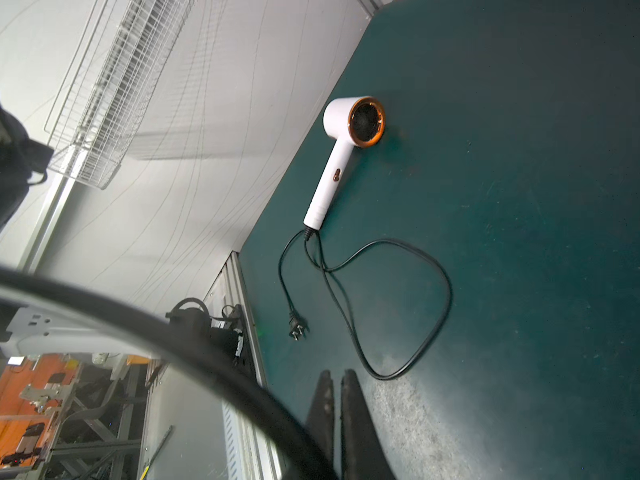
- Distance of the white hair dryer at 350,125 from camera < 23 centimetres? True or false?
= false
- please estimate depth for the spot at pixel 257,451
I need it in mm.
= 444
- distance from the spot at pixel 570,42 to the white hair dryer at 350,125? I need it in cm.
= 28.3
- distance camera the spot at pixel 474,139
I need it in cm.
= 33.5
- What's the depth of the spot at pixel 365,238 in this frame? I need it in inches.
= 16.6
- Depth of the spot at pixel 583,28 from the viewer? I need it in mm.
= 277
